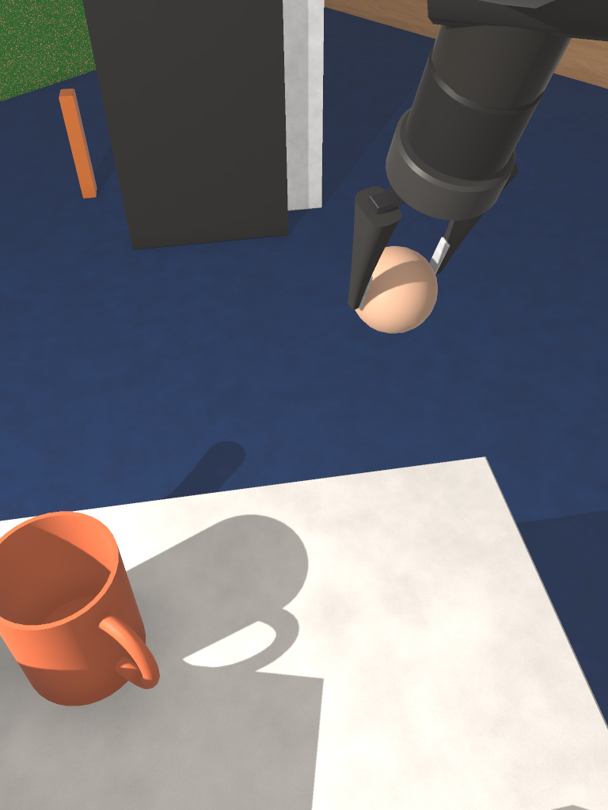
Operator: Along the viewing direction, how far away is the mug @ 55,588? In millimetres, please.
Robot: 501 millimeters.
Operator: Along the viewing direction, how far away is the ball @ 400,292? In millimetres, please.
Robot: 528 millimeters.
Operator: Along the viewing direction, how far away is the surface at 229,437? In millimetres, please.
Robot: 1665 millimeters.
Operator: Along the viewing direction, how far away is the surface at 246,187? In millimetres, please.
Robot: 2130 millimeters.
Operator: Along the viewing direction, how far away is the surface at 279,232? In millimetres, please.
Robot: 2252 millimeters.
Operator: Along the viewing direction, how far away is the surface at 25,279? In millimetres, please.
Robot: 2110 millimeters.
